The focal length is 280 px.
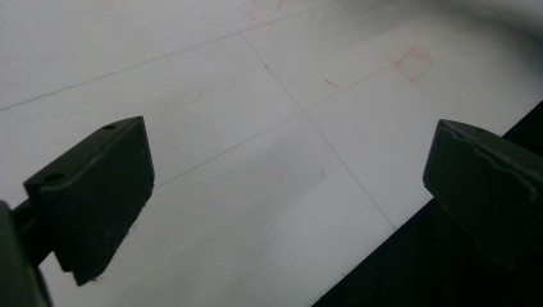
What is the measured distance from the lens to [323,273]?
165 millimetres

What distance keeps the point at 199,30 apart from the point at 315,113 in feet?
0.39

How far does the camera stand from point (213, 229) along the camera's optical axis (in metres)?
0.16

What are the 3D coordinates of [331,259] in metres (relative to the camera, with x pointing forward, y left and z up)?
(0.169, -0.037, -0.065)

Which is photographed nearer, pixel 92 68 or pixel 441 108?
pixel 92 68

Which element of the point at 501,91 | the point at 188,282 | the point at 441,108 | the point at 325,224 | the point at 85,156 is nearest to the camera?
the point at 85,156

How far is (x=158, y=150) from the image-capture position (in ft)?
0.58

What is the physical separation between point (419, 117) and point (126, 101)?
0.23 metres

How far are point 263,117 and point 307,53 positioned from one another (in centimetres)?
8.2

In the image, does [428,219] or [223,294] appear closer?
[223,294]

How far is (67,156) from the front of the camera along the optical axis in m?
0.06

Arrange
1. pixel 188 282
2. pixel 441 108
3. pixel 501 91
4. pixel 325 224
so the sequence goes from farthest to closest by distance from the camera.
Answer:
pixel 501 91, pixel 441 108, pixel 325 224, pixel 188 282

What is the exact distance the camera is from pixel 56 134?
16.8 cm

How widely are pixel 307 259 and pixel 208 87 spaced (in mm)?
138

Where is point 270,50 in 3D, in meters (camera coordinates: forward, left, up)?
(0.236, -0.001, 0.087)

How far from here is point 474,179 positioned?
0.232ft

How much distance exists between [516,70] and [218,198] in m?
0.34

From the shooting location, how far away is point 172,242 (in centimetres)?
15.5

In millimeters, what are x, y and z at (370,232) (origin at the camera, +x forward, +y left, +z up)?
(182, -66, -52)

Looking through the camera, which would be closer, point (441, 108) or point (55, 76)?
point (55, 76)

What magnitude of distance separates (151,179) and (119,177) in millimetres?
15

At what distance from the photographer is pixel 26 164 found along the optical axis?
15.7 cm

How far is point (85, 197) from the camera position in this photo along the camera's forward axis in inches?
2.35
